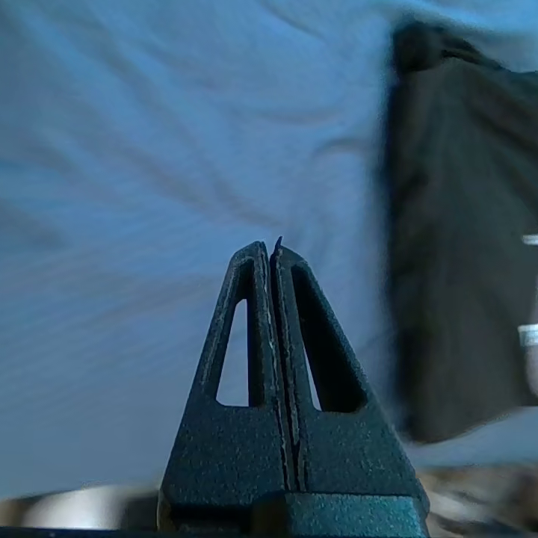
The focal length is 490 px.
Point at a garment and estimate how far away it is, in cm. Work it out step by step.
Location: (479, 247)
Edges: (481, 424), (500, 64)
Apparent size = √((500 − 481)² + (424 − 64)²) = 361 px
Physical size ≈ 29.9 cm
Depth = focal length × physical size ÷ apparent size = 490 × 29.9 ÷ 361 = 40.6 cm
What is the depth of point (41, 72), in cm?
24.8
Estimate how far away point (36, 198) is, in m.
0.249
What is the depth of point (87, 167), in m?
0.259
